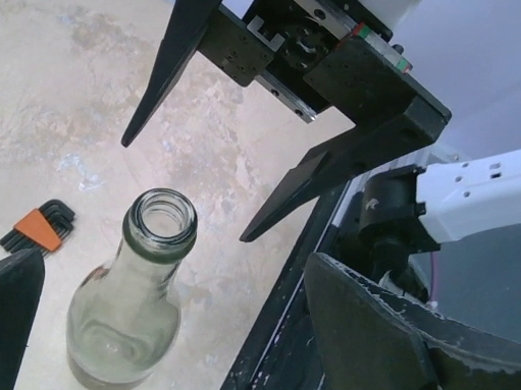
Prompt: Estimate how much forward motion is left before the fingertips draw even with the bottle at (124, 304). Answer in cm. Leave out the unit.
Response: 3.6

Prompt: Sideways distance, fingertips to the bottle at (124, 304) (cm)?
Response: 3.3 to the left

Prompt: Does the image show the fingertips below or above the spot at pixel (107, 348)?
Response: above

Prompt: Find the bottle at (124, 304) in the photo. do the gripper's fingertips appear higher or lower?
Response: higher

